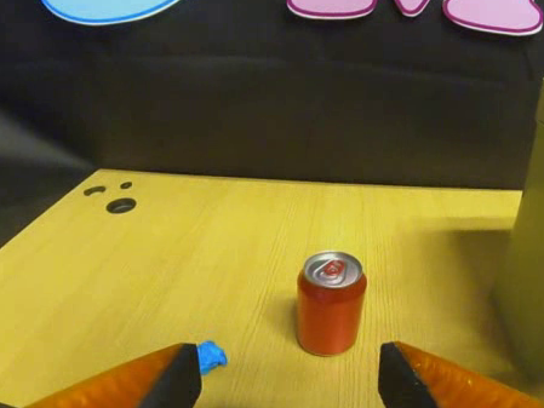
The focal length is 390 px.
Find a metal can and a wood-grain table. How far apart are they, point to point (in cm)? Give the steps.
Metal can: pixel (331, 304), depth ≈ 31.7 cm
Wood-grain table: pixel (189, 266), depth ≈ 48.5 cm
Difference across the image ≈ 16.5 cm
Depth difference = 48.5 − 31.7 = 16.8 cm
Distance = √(difference across the image² + depth difference²) = √(16.5² + 16.8²) = 23.5 cm
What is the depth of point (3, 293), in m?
0.41
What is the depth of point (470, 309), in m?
0.40
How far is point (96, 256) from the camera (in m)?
0.50
